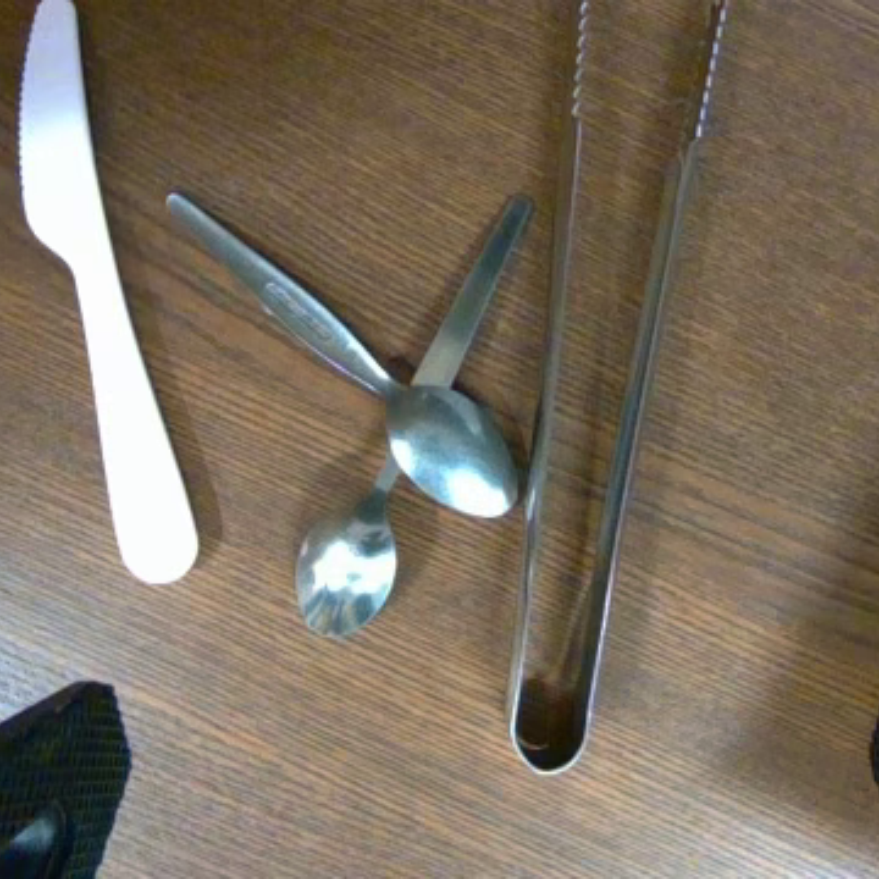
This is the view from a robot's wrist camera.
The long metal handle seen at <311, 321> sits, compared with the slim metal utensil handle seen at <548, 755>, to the left in the photo.
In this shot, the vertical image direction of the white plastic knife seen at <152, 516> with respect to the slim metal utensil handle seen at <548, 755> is up.
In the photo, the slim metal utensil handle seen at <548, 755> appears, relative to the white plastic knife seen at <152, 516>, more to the right.
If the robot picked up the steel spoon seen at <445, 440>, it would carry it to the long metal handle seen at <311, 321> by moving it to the left in the frame.
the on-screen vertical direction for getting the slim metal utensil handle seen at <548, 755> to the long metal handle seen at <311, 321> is up
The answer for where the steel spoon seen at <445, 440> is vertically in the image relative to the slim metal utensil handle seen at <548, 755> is up.
